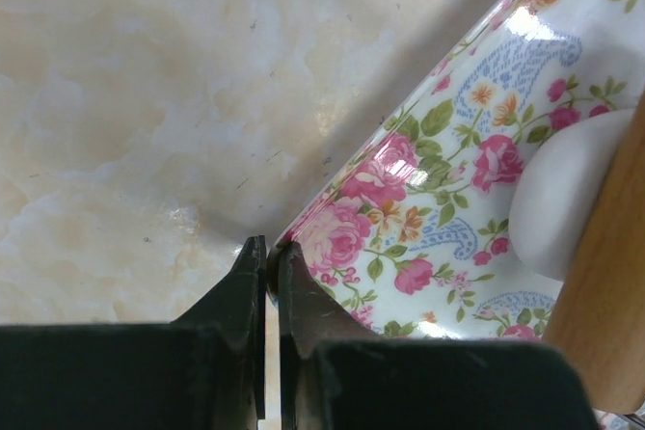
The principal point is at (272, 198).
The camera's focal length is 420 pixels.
**Question:** Assuming the axes x right, y up, z backward, what is the location of the roller in m relative to the camera?
**Answer:** [0.099, -0.014, -0.118]

**Question:** Measured from the camera, what are the coordinates of the dough along x right, y up, z backward? Please use m.
**Answer:** [0.092, 0.000, -0.133]

